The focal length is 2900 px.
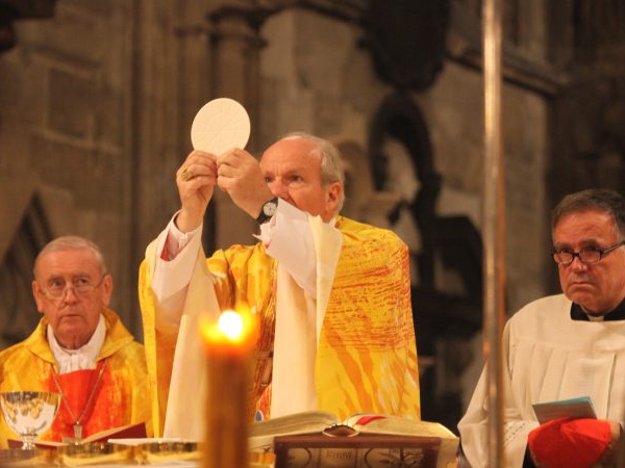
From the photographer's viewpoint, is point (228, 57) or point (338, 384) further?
point (228, 57)

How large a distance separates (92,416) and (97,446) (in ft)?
11.6

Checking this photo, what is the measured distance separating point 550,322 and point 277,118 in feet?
39.0

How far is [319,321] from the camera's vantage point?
9512mm

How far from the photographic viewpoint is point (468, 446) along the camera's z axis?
32.9 feet

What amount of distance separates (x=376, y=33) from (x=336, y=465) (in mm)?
17701

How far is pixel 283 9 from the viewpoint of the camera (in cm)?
2113

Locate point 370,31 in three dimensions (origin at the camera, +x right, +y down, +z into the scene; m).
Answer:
(0.50, -1.74, 24.93)

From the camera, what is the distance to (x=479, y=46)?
2784cm

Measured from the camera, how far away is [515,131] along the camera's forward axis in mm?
30025

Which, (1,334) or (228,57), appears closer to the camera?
(1,334)

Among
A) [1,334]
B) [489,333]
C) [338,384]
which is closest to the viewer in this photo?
[489,333]

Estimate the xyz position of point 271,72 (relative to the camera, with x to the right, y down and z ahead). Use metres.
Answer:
(-0.31, -1.24, 22.19)

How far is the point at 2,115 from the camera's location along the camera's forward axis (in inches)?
675

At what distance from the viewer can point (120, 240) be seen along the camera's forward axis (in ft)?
62.0

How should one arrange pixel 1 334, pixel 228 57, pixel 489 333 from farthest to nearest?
pixel 228 57
pixel 1 334
pixel 489 333

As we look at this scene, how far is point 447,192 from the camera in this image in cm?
2711

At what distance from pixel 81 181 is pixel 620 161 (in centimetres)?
1281

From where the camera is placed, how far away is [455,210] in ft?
89.5

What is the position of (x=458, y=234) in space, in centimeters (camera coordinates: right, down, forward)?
(135, 0, 2675)

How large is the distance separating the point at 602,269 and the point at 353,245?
3.15ft

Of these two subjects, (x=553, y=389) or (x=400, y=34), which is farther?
(x=400, y=34)

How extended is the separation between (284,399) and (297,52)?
528 inches
